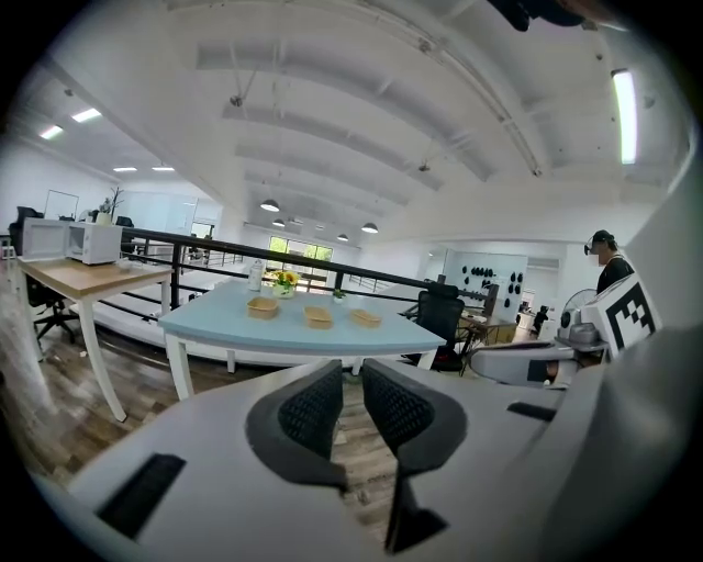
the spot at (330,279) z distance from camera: 263.4in
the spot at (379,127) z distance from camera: 98.5in
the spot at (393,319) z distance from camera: 40.0in
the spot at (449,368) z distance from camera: 49.0in
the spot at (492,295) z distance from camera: 105.2in
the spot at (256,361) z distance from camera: 49.2in
